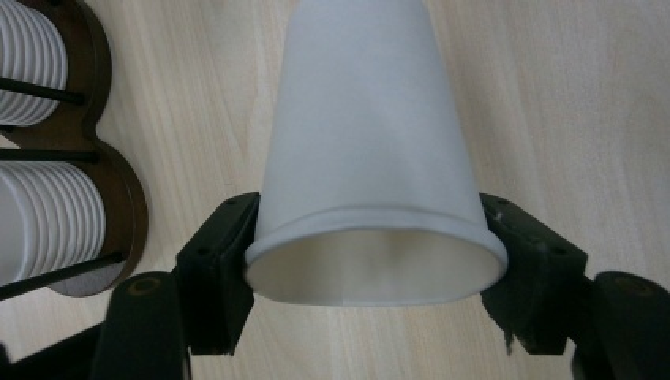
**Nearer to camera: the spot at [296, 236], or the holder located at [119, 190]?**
the spot at [296, 236]

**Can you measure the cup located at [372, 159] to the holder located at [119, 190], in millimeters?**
approx. 206 millimeters

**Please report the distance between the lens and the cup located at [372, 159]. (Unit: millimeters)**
approx. 63 millimeters

